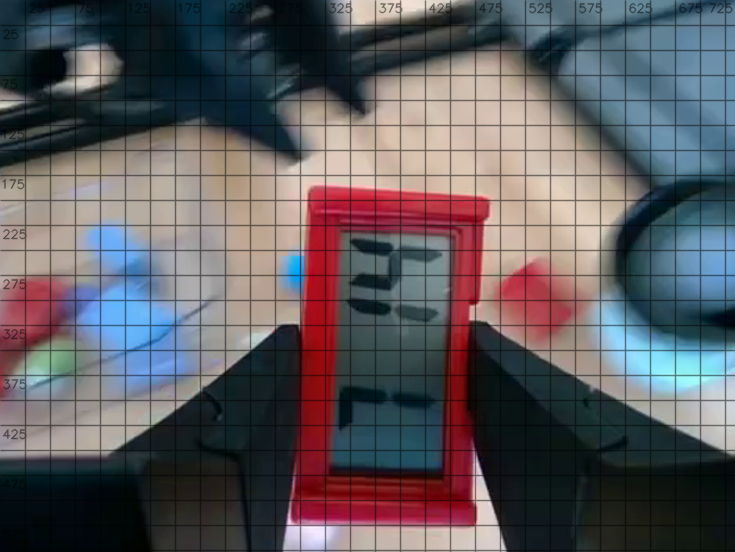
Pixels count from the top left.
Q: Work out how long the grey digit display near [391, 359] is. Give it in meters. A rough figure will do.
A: 0.04
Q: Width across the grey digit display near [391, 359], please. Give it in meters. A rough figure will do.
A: 0.02
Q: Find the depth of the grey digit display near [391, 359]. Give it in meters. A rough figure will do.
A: 0.10
